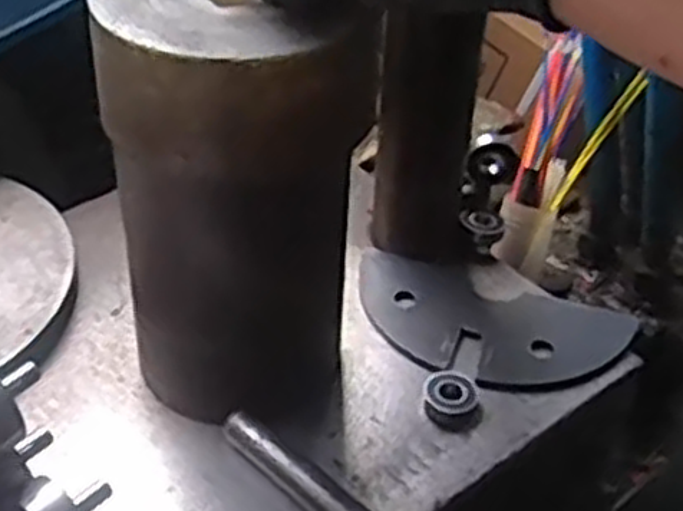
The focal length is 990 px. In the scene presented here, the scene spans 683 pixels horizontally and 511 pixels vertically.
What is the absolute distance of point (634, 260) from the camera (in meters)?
0.84

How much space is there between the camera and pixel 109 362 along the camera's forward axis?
2.119 ft

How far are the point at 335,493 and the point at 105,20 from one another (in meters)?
0.28

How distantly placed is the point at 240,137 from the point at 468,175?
324mm

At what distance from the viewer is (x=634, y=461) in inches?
34.20

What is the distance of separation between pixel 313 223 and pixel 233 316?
0.234 ft

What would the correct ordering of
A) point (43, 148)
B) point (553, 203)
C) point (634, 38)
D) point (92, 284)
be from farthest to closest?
1. point (43, 148)
2. point (553, 203)
3. point (92, 284)
4. point (634, 38)

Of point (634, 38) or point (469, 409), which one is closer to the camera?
point (634, 38)

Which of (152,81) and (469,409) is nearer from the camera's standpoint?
(152,81)

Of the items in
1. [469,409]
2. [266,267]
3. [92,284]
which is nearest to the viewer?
[266,267]

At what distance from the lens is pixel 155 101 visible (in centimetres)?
46.2

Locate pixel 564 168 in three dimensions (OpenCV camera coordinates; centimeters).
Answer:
(17.9, -7.0, 80.6)

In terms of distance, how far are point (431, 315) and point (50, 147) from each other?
0.41 meters

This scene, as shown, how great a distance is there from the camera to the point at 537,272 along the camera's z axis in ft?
2.67

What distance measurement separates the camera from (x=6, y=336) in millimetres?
629

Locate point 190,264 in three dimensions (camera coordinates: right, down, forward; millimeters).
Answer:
(-84, 5, 548)

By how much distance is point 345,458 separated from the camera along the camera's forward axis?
0.59 m

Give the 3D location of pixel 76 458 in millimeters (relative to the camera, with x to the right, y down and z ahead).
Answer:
(-155, 119, 578)

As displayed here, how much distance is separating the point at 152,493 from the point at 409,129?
0.982ft

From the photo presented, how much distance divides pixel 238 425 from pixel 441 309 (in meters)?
0.18

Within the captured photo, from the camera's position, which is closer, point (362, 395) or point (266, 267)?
point (266, 267)

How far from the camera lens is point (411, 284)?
2.323ft

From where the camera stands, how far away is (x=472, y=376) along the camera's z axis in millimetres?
640
